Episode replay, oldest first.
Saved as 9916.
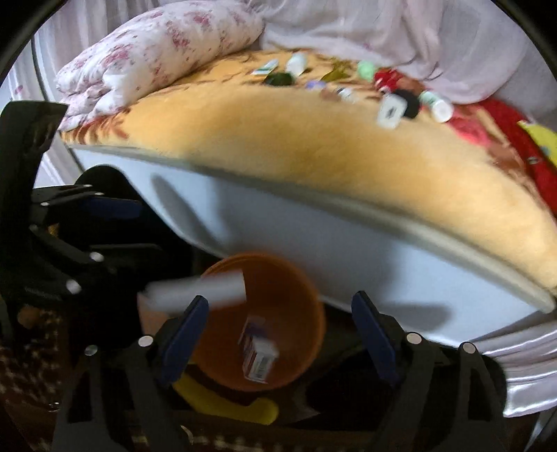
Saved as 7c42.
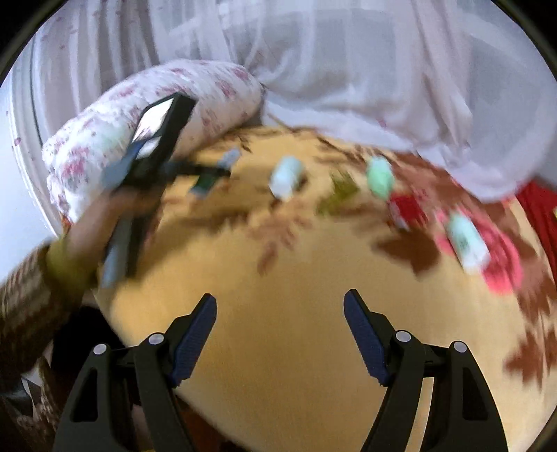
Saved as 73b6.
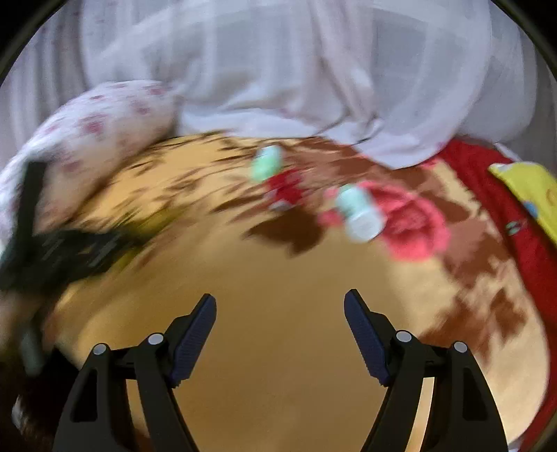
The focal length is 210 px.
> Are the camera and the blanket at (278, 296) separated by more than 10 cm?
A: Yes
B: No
A
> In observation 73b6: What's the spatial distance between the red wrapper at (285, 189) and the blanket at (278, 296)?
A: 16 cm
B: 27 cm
A
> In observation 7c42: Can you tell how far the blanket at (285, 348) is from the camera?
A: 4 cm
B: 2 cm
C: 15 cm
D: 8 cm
C
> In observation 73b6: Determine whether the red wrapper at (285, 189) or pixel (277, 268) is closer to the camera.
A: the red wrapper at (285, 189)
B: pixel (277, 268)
B
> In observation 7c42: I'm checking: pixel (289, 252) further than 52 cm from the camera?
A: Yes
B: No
B
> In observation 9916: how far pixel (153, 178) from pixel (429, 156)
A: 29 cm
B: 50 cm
B
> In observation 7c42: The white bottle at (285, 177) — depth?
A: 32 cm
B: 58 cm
A
